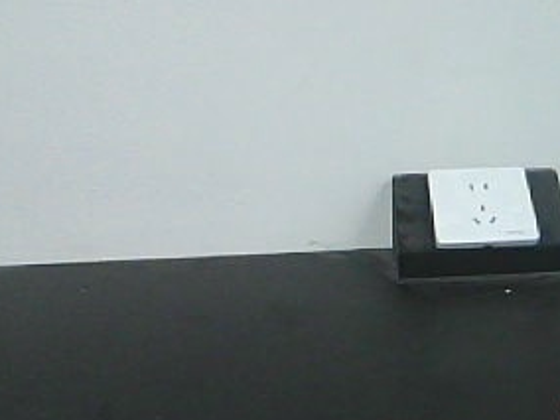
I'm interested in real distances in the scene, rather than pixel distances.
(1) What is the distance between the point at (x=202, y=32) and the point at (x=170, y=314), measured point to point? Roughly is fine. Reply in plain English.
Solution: In the real scene, the point at (x=202, y=32) and the point at (x=170, y=314) are separated by 25cm, point to point.
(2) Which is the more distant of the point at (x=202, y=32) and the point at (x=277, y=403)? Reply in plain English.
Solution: For the point at (x=202, y=32) versus the point at (x=277, y=403), the deeper object is the point at (x=202, y=32).
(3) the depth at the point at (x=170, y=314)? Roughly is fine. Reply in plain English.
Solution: The camera depth at the point at (x=170, y=314) is 75cm.
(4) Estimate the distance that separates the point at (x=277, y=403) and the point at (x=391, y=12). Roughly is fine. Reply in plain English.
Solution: The distance of the point at (x=277, y=403) from the point at (x=391, y=12) is about 38cm.
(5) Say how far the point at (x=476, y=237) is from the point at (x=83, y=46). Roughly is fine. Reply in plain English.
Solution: A straight line from the point at (x=476, y=237) to the point at (x=83, y=46) would be 37cm long.
